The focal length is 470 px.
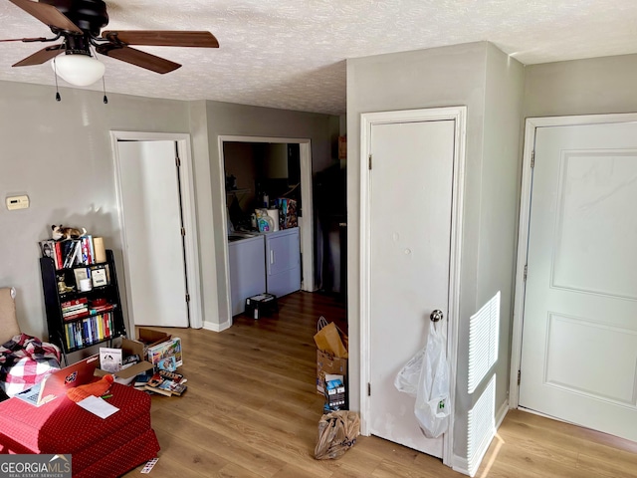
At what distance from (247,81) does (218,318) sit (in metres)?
2.44

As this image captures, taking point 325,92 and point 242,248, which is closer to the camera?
point 325,92

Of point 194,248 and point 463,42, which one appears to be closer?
point 463,42

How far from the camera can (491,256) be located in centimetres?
268

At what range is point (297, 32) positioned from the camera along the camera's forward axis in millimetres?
2102

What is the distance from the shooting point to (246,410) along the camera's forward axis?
10.9ft

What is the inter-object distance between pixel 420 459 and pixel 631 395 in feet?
4.45

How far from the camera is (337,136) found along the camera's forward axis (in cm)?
634

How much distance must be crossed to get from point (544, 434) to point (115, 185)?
12.2 ft

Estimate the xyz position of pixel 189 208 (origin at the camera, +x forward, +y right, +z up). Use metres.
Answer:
(4.62, -1.28, 0.30)

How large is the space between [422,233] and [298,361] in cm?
200

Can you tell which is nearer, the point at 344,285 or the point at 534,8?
the point at 534,8

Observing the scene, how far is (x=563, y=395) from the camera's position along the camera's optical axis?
10.1 ft

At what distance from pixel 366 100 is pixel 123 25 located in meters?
1.27

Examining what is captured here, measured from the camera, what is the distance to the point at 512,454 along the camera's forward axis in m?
2.78

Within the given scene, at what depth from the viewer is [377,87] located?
8.44 ft

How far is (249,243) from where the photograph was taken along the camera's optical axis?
17.4 feet

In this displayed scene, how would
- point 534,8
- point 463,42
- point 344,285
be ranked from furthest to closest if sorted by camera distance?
point 344,285 > point 463,42 > point 534,8

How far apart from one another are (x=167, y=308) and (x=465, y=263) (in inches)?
133

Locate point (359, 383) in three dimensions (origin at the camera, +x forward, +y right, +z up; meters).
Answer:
(2.96, 0.26, -0.92)

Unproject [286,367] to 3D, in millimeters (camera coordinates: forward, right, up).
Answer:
(3957, -275, -1094)

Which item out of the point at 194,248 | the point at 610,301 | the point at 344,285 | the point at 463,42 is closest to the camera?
the point at 463,42

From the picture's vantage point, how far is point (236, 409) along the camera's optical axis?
10.9ft
